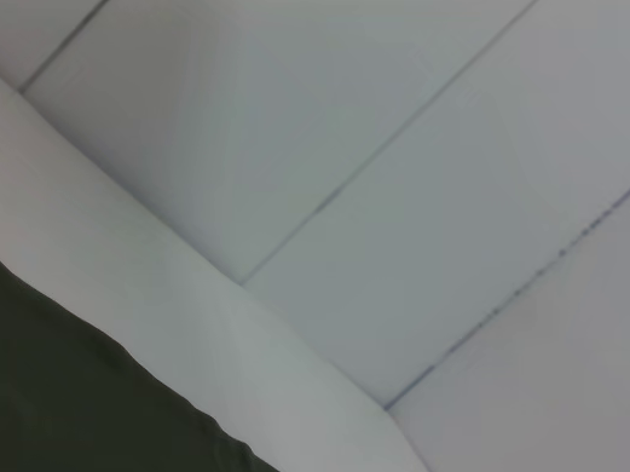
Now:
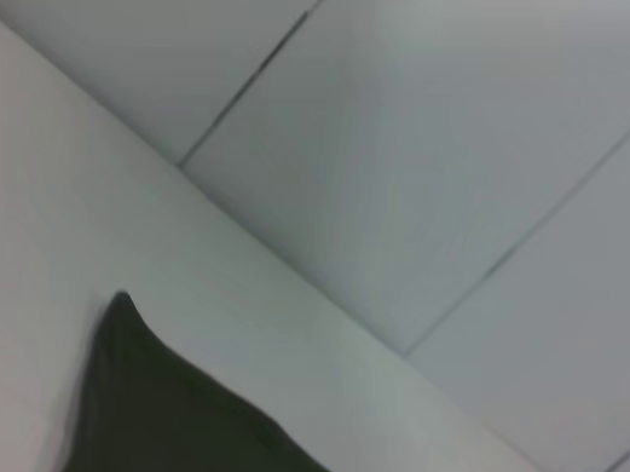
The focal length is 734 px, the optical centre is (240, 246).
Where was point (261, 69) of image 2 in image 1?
out of view
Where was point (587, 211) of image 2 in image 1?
[403, 154]
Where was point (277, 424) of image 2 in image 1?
[120, 345]
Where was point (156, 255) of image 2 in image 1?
[0, 185]
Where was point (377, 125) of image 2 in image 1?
[222, 63]
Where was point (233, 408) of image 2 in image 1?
[79, 332]
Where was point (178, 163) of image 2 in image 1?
[20, 89]
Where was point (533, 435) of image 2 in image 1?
[350, 353]
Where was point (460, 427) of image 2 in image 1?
[286, 348]
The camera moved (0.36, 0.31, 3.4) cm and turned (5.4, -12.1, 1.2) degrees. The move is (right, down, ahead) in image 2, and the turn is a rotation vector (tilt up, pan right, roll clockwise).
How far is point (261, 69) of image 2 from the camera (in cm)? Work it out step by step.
In image 1: out of view, so can't triangulate
Depth ~ 89.0 cm
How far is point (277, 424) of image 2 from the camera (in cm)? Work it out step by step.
In image 1: (120, 345)
Lens distortion: small
With the camera's turn undone = (120, 345) rotated by (-5.4, 12.1, -1.2) degrees = (278, 416)
Disparity in y = 416 - 424 = -8 px, too small to triangulate
Depth ~ 49.0 cm
